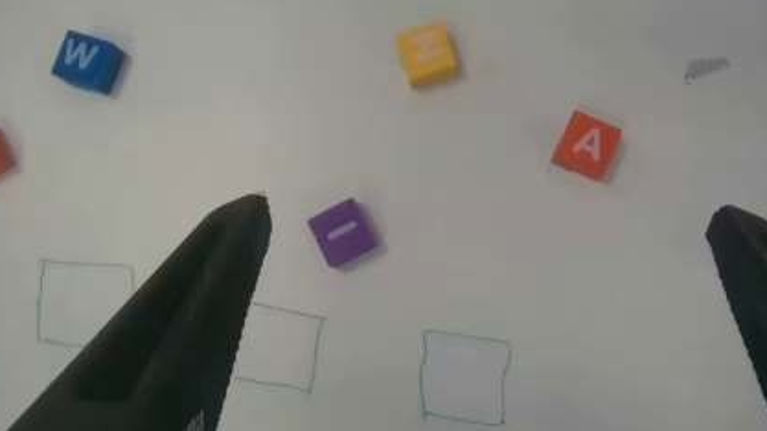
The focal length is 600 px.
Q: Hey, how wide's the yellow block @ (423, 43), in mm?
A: 29mm
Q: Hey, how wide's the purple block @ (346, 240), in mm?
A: 28mm
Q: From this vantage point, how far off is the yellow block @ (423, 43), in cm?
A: 35.0cm
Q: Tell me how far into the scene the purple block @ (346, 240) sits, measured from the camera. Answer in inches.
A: 13.3in
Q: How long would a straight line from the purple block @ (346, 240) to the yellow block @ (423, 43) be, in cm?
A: 12.4cm
